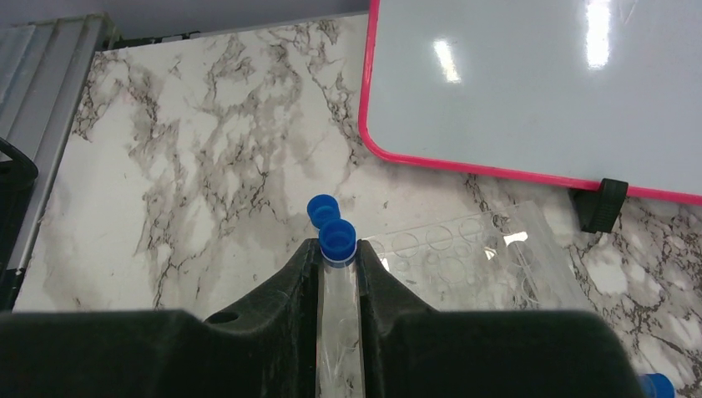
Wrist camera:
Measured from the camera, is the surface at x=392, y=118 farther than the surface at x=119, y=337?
Yes.
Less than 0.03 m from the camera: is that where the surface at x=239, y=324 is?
No.
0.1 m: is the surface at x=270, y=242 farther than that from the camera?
Yes.
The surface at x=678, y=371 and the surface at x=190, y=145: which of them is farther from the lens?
The surface at x=190, y=145.
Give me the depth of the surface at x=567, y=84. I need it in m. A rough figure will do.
About 0.21 m.
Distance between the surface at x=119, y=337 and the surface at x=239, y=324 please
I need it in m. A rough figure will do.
About 0.03 m.
